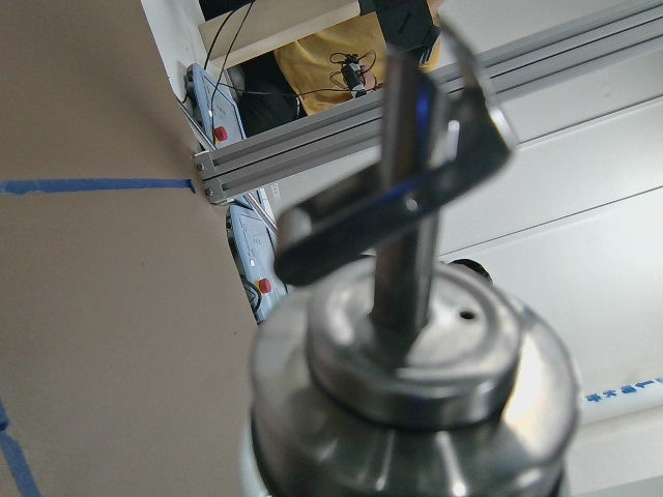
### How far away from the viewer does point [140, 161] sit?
Point [140, 161] sits about 47.7 cm away.

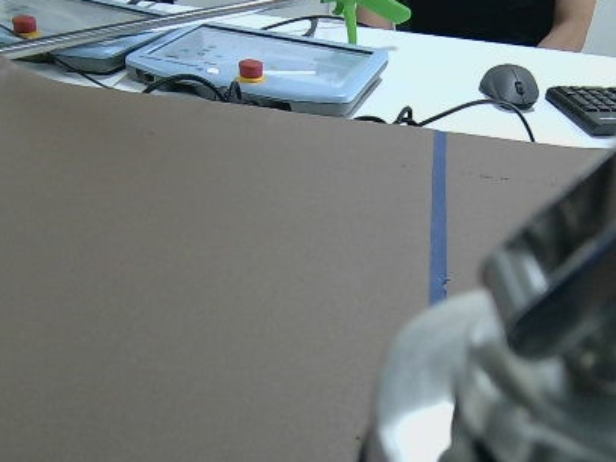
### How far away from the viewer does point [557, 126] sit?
Point [557, 126] sits about 88.2 cm away.

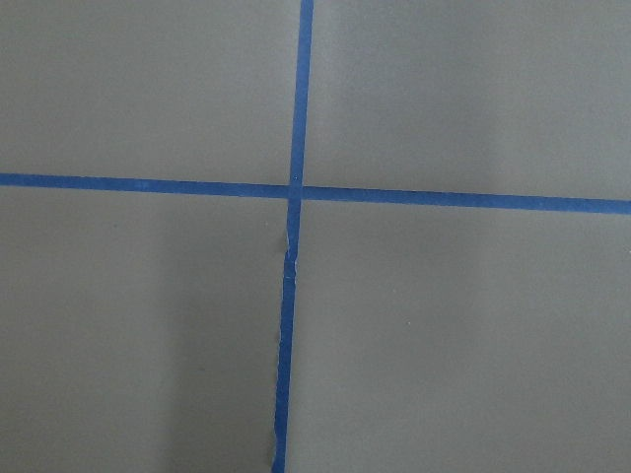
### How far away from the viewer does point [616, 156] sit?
Point [616, 156] sits about 33.9 cm away.

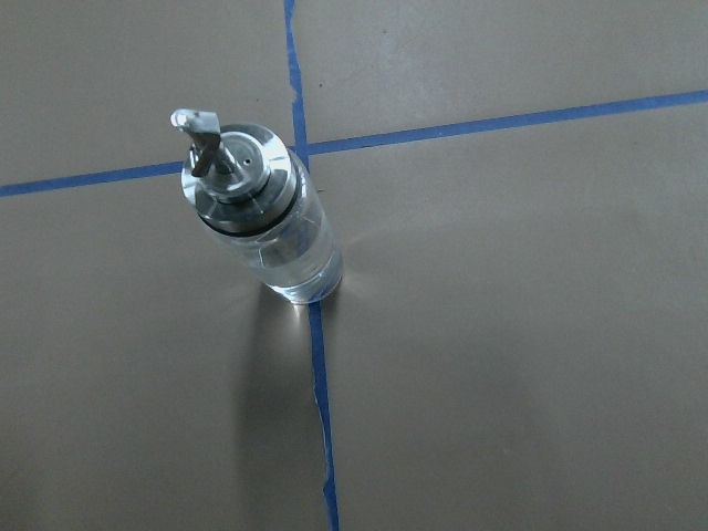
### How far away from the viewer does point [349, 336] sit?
Point [349, 336] sits about 37.6 cm away.

